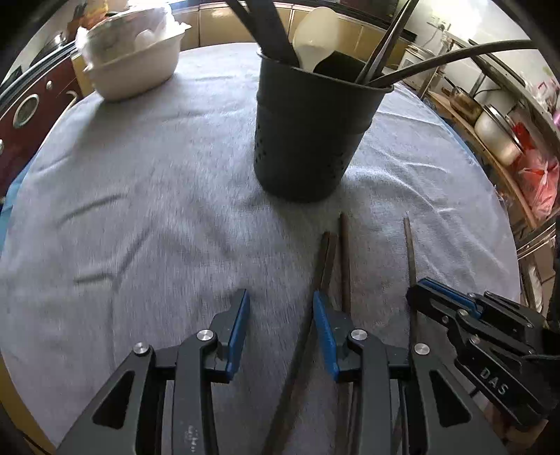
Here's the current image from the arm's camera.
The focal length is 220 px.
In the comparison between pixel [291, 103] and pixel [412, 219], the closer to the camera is pixel [291, 103].
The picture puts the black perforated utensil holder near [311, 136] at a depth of 106 millimeters.
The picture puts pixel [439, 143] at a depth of 260 millimeters.
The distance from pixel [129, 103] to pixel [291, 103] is 291 millimeters.
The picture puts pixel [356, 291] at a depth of 138 millimeters.
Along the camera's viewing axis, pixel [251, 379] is 106 millimeters out.
